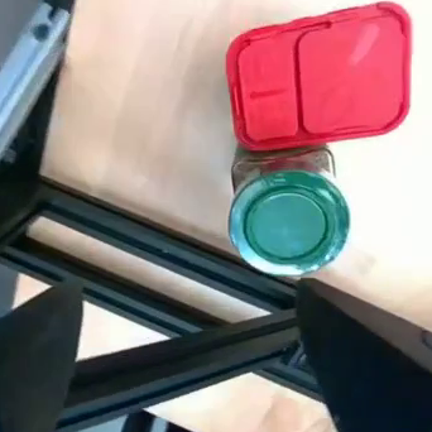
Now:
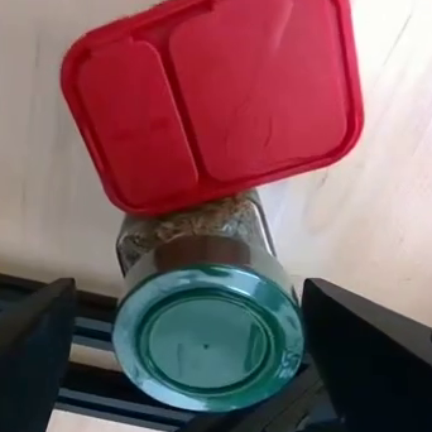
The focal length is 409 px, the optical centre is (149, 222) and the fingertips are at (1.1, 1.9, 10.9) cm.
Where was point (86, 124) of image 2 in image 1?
[236, 86]
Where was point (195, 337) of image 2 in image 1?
[281, 221]
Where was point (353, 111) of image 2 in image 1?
[403, 103]
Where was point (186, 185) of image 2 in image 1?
[288, 133]
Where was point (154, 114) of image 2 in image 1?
[280, 85]
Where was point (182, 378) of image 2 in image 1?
[269, 249]
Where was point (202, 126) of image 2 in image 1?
[308, 97]
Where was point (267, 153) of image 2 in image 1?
[344, 120]
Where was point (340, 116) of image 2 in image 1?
[395, 104]
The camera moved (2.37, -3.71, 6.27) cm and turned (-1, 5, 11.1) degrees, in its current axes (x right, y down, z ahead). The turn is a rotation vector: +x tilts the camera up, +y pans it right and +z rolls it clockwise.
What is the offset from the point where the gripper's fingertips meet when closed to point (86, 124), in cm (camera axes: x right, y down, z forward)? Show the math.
Same point in image 1: (236, 86)
Lens distortion: small
Without the rotation = (236, 86) rotated by (1, -5, -11.1) degrees = (172, 69)
Parallax in x = 172 - 86 = 86 px
Pixels from centre = 172 - 149 = 23 px
Depth = (focal length * move right - pixels from centre * move ahead) / parallax = (409 * 2.37 - 23 * 6.27) / 86 = (969.33 - 144.21) / 86 = 825.12 / 86 = 9.6 cm
Right of the camera = (x - centre x) * depth / focal length = (86 - 149) * 9.6 / 409 = -1.5 cm
Down from the camera = (y - centre y) * depth / focal length = (124 - 222) * 9.6 / 409 = -2.3 cm
From the fingertips = (right, down, depth) - fingertips = (-1.5, -2.3, 9.6) - (1.1, 1.9, 10.9) = (-2.6, -4.2, -1.3) cm
Between the fingers? no
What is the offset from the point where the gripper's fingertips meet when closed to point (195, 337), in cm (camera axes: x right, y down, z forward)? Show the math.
Same point in image 1: (281, 221)
Lens distortion: small
Without the rotation = (281, 221) rotated by (1, -5, -11.1) degrees = (240, 193)
Parallax in y = 193 - 337 = -144 px
Pixels from centre = 193 - 222 = -29 px
Depth = (focal length * move down - pixels from centre * move ahead) / parallax = (409 * (-3.71) - (-29) * 6.27) / (-144) = (-1517.39 - (-181.83)) / (-144) = -1335.56 / (-144) = 9.3 cm
Right of the camera = (x - centre x) * depth / focal length = (195 - 149) * 9.3 / 409 = 1.0 cm
Down from the camera = (y - centre y) * depth / focal length = (337 - 222) * 9.3 / 409 = 2.6 cm
From the fingertips = (right, down, depth) - fingertips = (1.0, 2.6, 9.3) - (1.1, 1.9, 10.9) = (-0.1, 0.7, -1.6) cm
Between the fingers? yes
